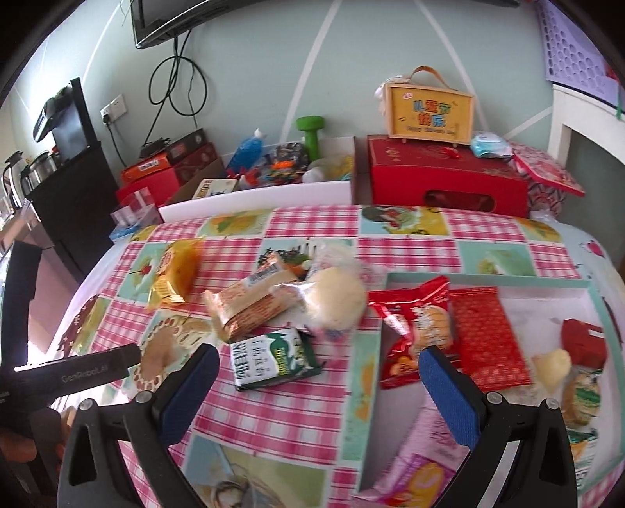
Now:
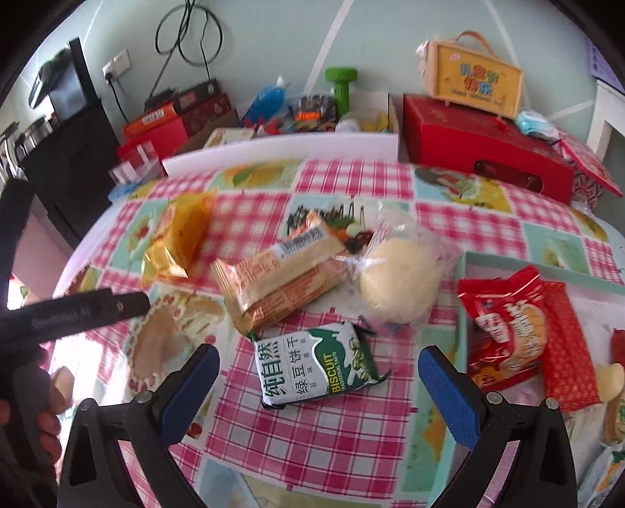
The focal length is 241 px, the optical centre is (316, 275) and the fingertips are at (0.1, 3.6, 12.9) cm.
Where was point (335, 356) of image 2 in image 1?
[283, 350]
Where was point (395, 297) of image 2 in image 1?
[324, 309]
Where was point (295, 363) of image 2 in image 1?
[256, 356]
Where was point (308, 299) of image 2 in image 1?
[269, 316]
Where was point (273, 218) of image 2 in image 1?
[248, 258]
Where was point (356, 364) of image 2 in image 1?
[296, 355]
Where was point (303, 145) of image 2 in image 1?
[273, 195]
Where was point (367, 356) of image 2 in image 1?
[308, 352]
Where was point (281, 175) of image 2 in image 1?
[255, 223]
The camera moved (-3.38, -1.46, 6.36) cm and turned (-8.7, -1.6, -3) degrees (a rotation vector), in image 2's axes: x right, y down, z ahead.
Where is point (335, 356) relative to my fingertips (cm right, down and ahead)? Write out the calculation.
Same point in image 1: (283, 350)
Lens distortion: too large to triangulate
Depth ≈ 12.5 cm
Right of the camera ≈ 1.0 cm
Down from the camera ≈ 4.4 cm
Offset = (right, down, depth) - fingertips = (1.0, 4.4, 12.5) - (0.1, 3.6, 12.9) = (0.9, 0.8, -0.4) cm
Between the fingers? yes
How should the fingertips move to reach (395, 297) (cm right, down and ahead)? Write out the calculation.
Same point in image 1: (324, 309)
Lens distortion: small
Corrected for the turn = (324, 309) rotated by (8.7, 1.6, 3) degrees = (330, 273)
Shift in x = 330 - 395 = -65 px
Pixels from centre = 330 - 316 = 14 px
Depth = (focal length × move right - pixels from centre × move ahead) / shift = (241 × (-3.38) - 14 × 6.36) / (-65) = (-814.58 - 89.04) / (-65) = -903.62 / (-65) = 13.9 cm
Right of the camera = (x - centre x) × depth / focal length = (395 - 316) × 13.9 / 241 = 4.6 cm
Down from the camera = (y - centre y) × depth / focal length = (297 - 275) × 13.9 / 241 = 1.3 cm
Offset = (right, down, depth) - fingertips = (4.6, 1.3, 13.9) - (0.1, 3.6, 12.9) = (4.5, -2.3, 1.0) cm
Between the fingers? no
